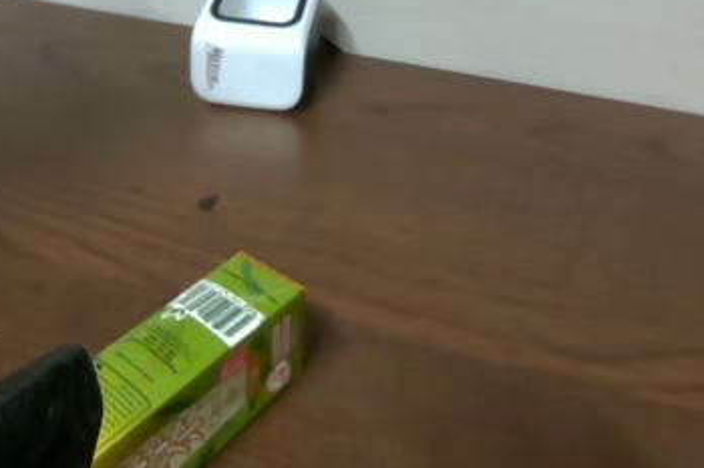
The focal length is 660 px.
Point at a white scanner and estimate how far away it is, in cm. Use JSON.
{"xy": [256, 21], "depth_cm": 48.7}
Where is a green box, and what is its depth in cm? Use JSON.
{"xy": [200, 368], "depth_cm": 22.1}
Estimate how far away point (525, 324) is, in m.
0.34
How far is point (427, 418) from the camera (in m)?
0.28
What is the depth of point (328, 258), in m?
0.37
